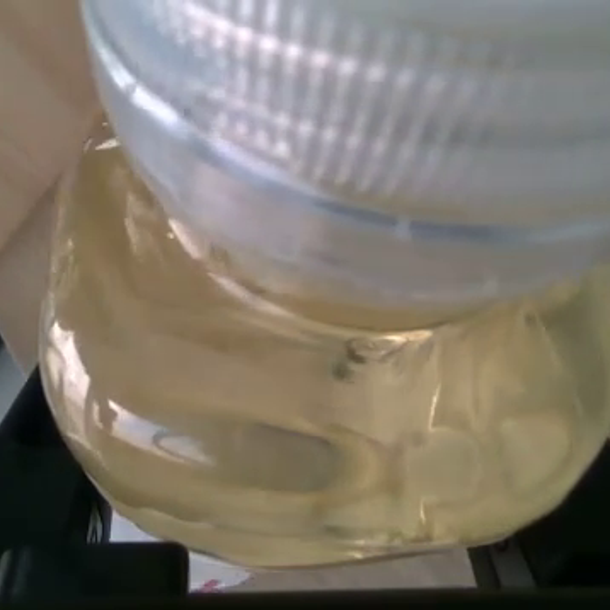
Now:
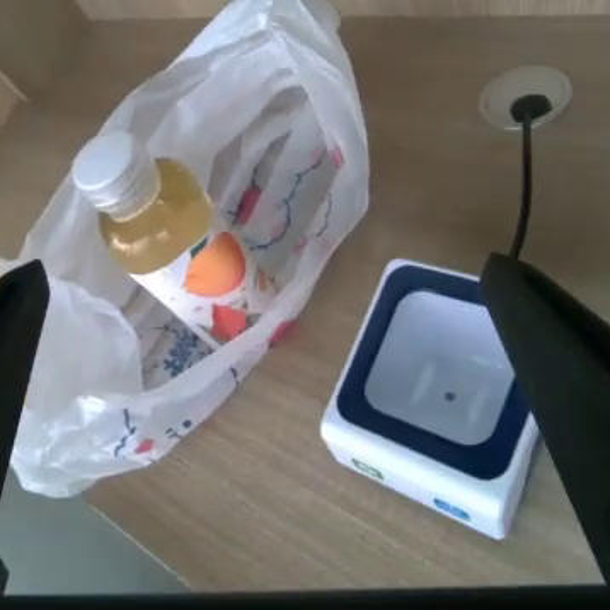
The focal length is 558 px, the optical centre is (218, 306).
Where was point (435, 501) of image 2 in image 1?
out of view
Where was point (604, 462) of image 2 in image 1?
on the gripper
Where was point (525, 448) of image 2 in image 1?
out of view
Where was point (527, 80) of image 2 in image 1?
out of view
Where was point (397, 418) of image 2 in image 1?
out of view
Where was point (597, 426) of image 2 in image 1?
on the gripper
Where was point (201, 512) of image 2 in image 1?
out of view
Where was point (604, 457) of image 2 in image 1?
on the gripper
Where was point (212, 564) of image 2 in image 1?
out of view
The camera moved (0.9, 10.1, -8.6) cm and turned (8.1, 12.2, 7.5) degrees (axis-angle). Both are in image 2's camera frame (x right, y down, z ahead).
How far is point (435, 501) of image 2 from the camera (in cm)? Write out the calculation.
Same point in image 1: out of view, so can't triangulate
Depth by eye ≈ 28.0 cm
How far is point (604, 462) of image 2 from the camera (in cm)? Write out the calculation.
Same point in image 1: it moves with the camera, so can't triangulate
Depth by eye ≈ 8.1 cm
